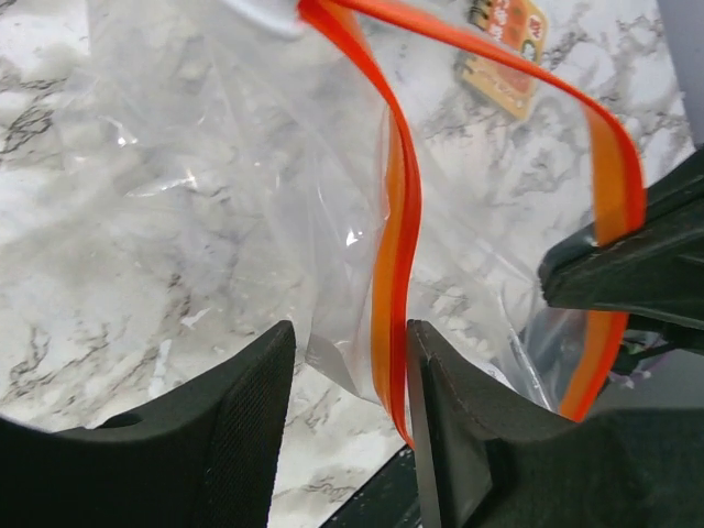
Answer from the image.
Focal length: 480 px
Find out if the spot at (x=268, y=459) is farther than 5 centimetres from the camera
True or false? True.
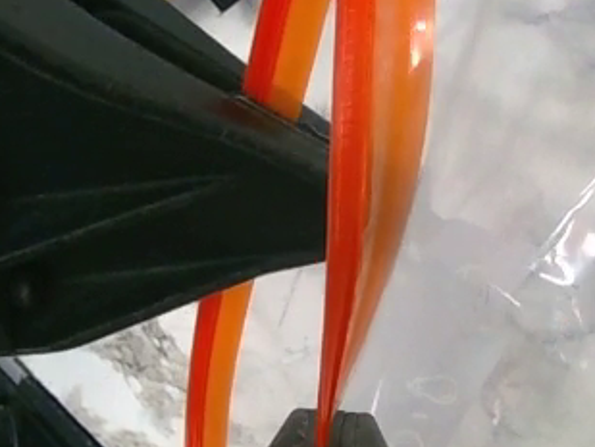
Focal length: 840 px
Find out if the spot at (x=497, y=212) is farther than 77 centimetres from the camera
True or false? False.
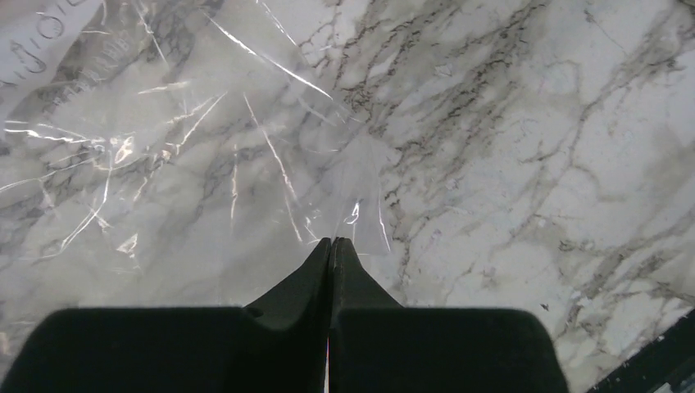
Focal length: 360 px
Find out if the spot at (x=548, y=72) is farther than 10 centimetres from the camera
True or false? True.
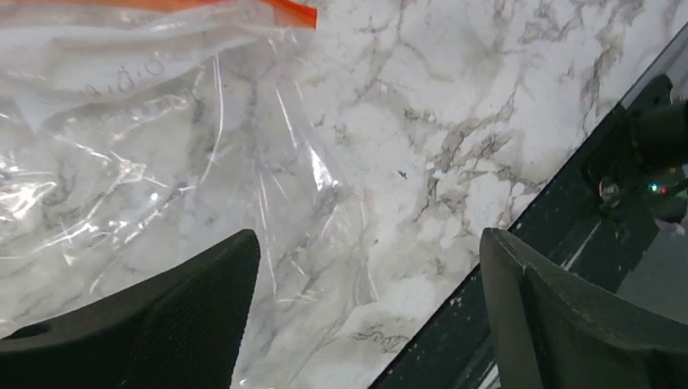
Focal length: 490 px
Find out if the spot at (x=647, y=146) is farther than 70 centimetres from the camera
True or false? False.
